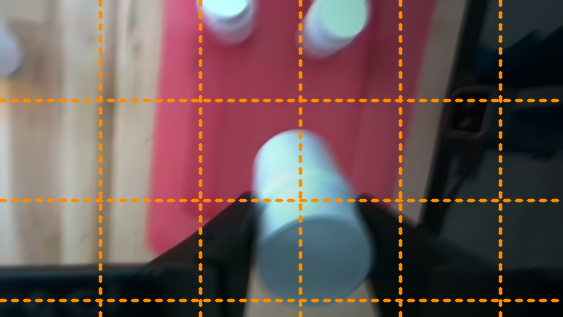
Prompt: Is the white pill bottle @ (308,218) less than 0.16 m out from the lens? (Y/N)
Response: Y

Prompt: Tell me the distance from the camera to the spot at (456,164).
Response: 0.284 m

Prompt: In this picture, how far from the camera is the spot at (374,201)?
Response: 0.100 m

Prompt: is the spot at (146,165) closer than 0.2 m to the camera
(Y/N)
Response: N

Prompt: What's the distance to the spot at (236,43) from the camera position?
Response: 0.250 m

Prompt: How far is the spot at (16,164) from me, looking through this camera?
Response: 0.253 m

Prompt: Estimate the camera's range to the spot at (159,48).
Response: 0.250 m

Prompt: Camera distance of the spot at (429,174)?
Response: 0.302 m

